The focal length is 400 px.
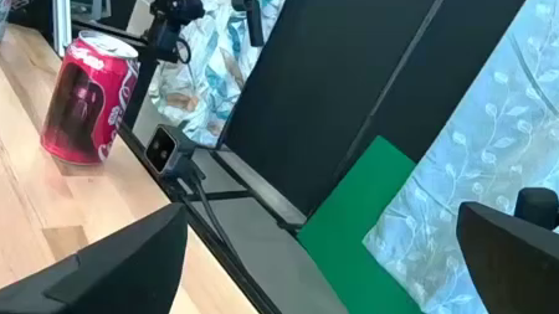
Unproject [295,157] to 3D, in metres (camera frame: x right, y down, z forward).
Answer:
(0.090, -0.001, 2.287)

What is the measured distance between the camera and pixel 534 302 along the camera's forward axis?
0.255 feet

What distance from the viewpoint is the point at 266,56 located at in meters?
2.330

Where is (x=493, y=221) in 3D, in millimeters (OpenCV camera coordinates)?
(49, 15, 91)

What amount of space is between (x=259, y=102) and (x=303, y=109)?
0.310m

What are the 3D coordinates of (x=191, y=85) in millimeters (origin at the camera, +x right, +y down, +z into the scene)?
(-515, -426, 2387)

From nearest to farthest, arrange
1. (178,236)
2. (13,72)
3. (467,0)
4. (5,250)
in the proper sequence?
(178,236) < (5,250) < (13,72) < (467,0)

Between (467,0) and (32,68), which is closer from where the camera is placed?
(32,68)

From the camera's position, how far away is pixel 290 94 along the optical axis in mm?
2263

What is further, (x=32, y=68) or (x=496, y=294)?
(x=32, y=68)

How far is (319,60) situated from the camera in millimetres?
2141

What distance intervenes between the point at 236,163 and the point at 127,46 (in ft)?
6.971

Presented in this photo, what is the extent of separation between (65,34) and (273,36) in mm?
1766

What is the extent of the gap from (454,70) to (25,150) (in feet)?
5.548

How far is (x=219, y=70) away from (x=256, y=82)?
8.95 inches

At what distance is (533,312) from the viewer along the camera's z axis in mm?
78

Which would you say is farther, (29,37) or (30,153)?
(29,37)

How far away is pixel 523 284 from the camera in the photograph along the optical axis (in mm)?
81

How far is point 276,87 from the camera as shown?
2.313m

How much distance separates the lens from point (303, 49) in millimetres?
2191

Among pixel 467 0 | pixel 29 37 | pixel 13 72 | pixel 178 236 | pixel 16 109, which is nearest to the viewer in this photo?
pixel 178 236

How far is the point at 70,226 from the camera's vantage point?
0.334 meters

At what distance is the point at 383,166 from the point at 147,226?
1797mm
